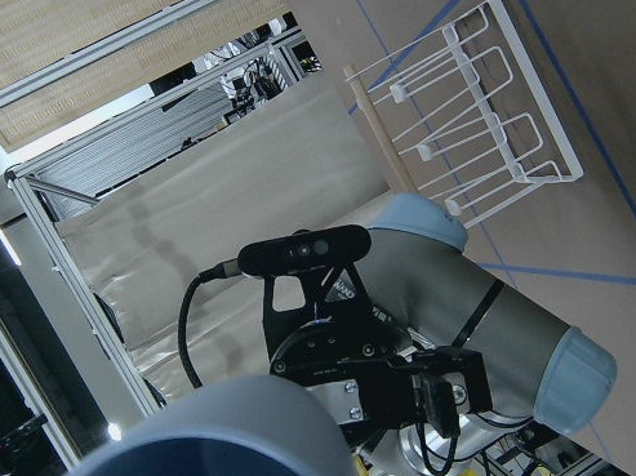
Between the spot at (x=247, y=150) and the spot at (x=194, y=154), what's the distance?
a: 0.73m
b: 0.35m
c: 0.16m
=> c
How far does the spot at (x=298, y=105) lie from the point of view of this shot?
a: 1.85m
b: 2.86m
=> a
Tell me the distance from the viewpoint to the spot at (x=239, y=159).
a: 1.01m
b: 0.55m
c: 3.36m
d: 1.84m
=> d
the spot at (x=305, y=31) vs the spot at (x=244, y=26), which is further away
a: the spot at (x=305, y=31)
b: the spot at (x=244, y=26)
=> b
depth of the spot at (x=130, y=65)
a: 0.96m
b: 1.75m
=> b
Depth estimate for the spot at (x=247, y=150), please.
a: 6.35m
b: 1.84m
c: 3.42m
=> b
